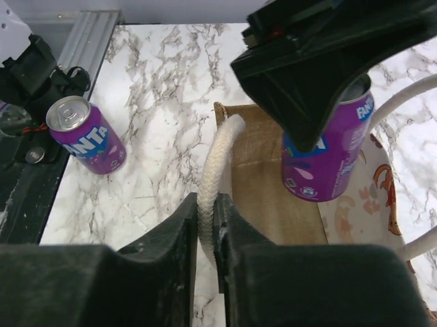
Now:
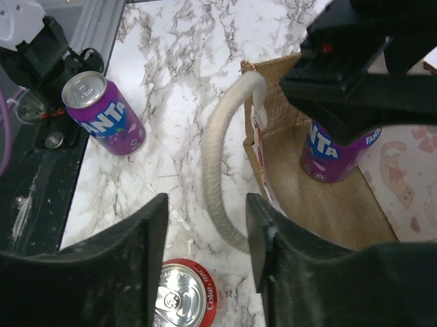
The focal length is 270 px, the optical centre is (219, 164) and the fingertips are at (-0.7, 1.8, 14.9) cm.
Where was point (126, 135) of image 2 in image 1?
[107, 156]
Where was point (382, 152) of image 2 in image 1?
[337, 203]
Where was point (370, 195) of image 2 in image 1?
[324, 239]
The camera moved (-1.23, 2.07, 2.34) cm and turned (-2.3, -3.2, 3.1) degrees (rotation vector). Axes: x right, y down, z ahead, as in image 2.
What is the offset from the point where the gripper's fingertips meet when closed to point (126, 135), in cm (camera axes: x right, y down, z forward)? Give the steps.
Match in image 1: (107, 156)
Lens distortion: small
Corrected for the turn = (107, 156) rotated by (2.3, 3.2, -3.1) degrees = (124, 151)
Shift in y = 151 - 135 = 16 px
Pixels from centre = 151 - 164 = -13 px
Depth = (focal length · move down - pixels from centre · move ahead) / shift = (270 · 2.07 - (-13) · 2.34) / 16 = (558.9 - (-30.42)) / 16 = 589.32 / 16 = 36.8 cm
Right of the camera ≈ -12.8 cm
Down from the camera ≈ -4.1 cm
Offset = (right, down, depth) - fingertips = (-12.8, -4.1, 36.8) - (-0.7, 1.8, 14.9) = (-12.1, -5.9, 21.9) cm
Between the fingers? no
